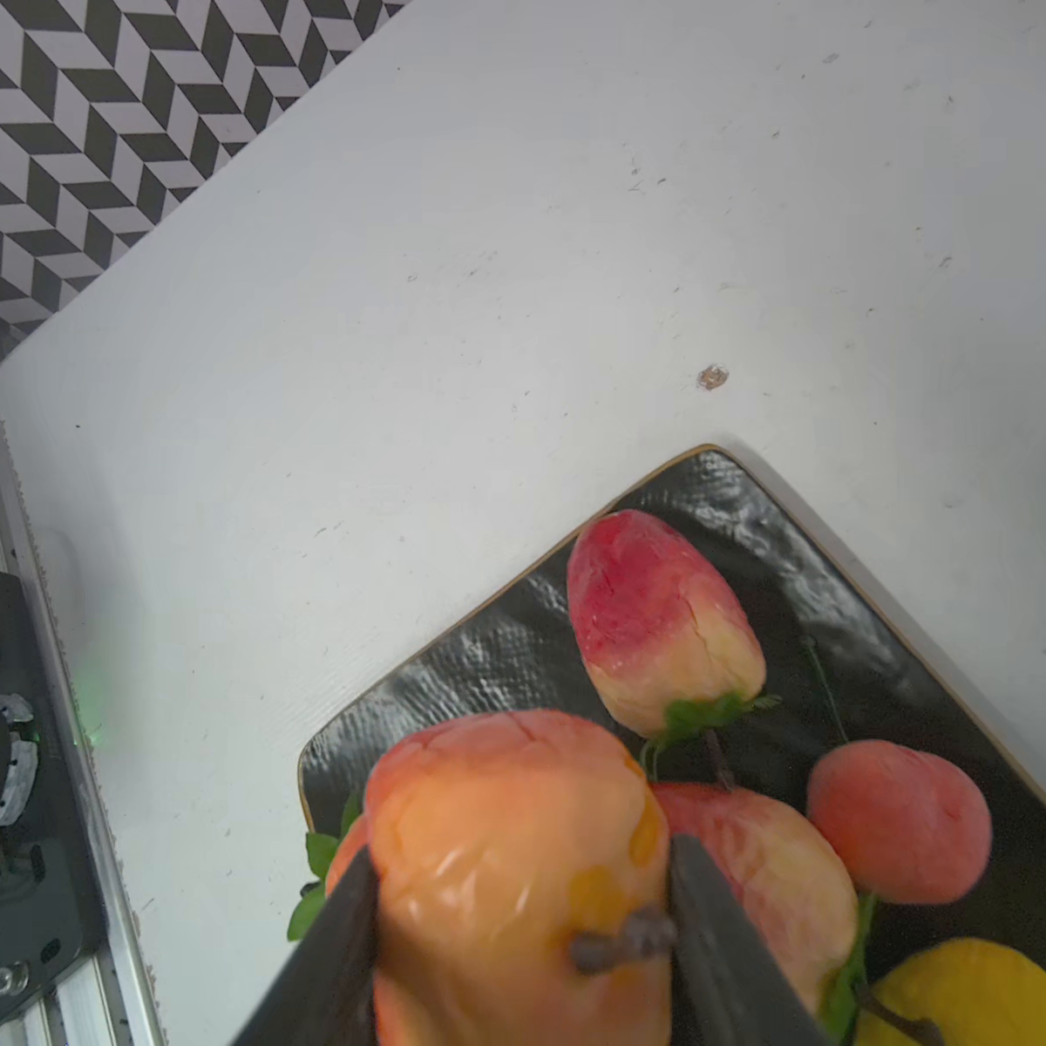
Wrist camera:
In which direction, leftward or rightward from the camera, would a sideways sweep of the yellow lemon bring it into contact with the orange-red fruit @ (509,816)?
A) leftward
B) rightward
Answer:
A
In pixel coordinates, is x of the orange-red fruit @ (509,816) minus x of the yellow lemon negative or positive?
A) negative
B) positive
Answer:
A
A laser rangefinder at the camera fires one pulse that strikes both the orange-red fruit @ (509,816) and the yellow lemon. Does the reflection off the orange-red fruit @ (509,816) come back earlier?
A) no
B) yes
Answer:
B
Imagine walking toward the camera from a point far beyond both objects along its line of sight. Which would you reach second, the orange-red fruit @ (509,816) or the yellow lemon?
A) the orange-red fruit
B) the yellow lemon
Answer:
A
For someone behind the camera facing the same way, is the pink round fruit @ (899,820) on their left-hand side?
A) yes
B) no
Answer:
B
